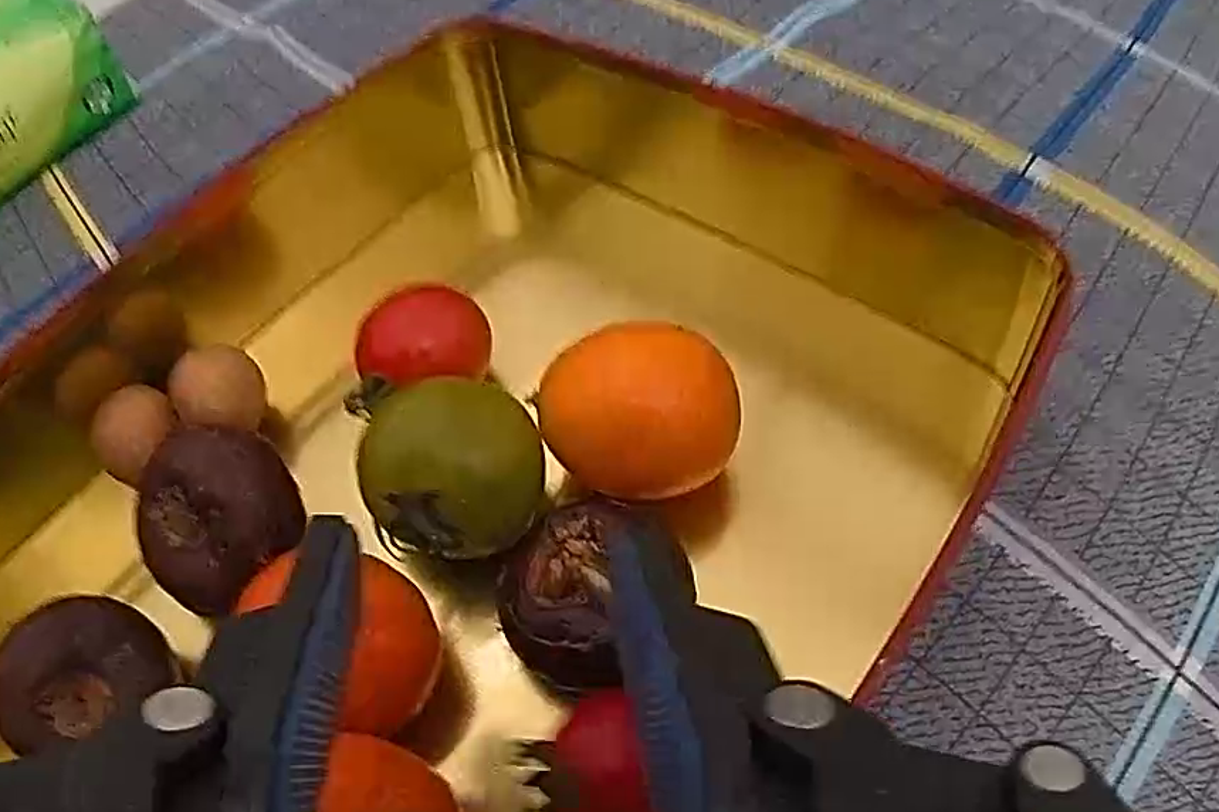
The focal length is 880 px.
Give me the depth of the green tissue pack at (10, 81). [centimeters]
~29.9 centimeters

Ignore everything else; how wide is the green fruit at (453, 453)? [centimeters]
~3.7 centimeters

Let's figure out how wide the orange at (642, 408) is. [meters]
~0.040 meters

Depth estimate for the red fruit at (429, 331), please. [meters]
~0.192 meters

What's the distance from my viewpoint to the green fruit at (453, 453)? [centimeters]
~16.3 centimeters

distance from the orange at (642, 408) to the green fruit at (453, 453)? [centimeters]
~3.7 centimeters

